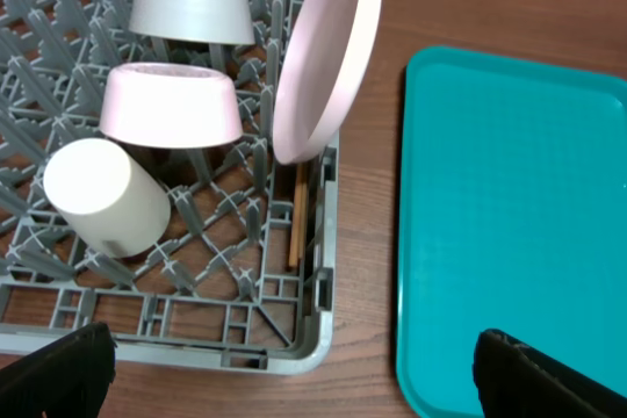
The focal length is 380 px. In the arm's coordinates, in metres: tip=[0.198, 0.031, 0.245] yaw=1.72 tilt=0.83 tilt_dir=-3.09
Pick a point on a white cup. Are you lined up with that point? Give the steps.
White cup: at (110, 201)
Spot straight below the gripper: (268, 352)
Gap right in the picture ≈ -0.109 m
Gap up in the picture ≈ 0.092 m
Picture right, in the arm's axes = (cos(yaw), sin(yaw)) = (cos(1.72), sin(1.72)) = (-0.149, 0.989)
Picture up, in the arm's axes = (-sin(yaw), cos(yaw)) = (-0.989, -0.149)
Move = gap right × picture right + gap up × picture up = -0.109 × (-0.149, 0.989) + 0.092 × (-0.989, -0.149) = (-0.075, -0.122) m
New position = tip + move = (0.198, 0.031) + (-0.075, -0.122) = (0.123, -0.091) m
Distance to move = √((-0.075)² + (-0.122)²) = 0.143 m
Lined up (within 0.02 m)? 0.143 ≥ 0.02, so no
